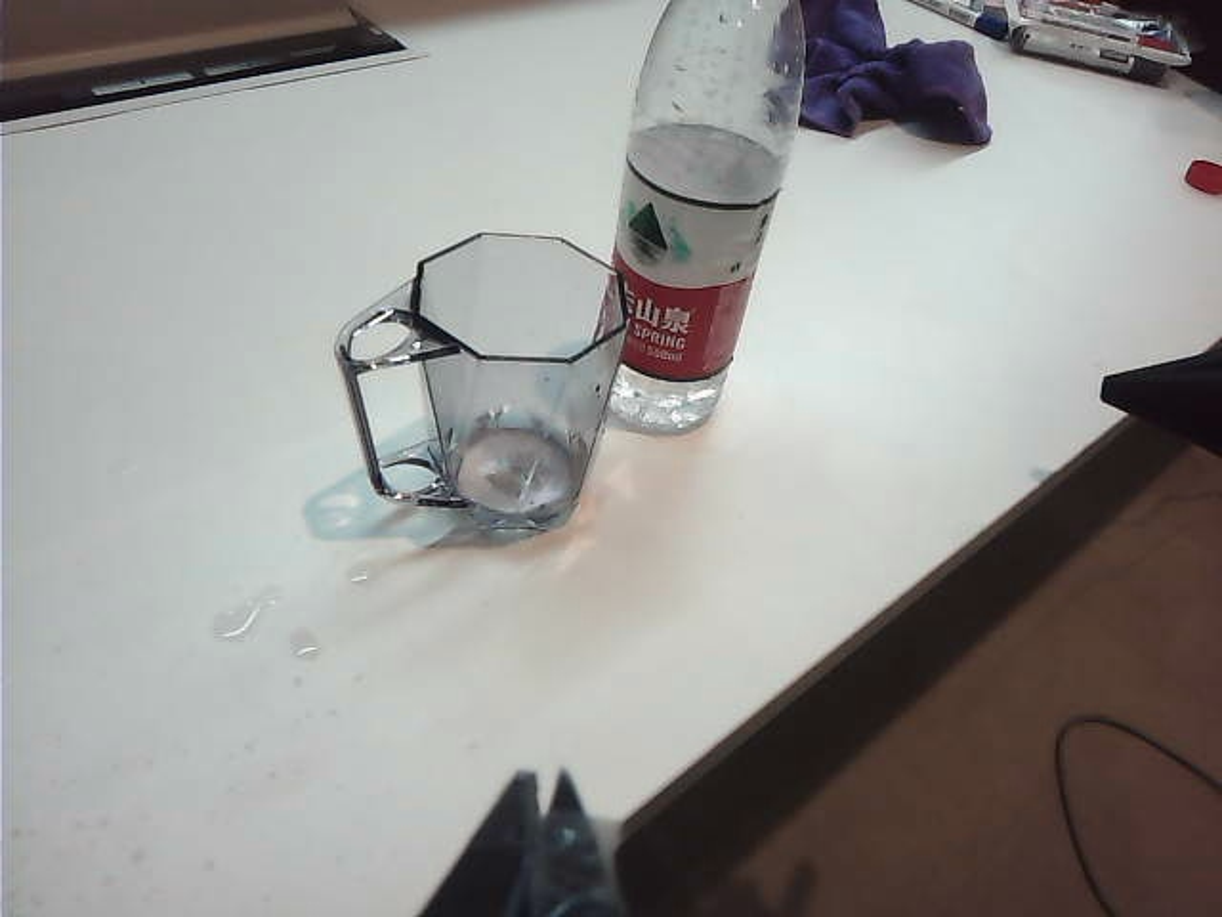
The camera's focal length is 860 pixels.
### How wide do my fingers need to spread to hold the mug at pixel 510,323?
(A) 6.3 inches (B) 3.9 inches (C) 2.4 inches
B

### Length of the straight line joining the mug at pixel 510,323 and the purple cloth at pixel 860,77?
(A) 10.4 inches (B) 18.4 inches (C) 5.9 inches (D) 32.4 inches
B

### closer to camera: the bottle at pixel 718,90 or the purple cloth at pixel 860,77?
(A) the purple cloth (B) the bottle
B

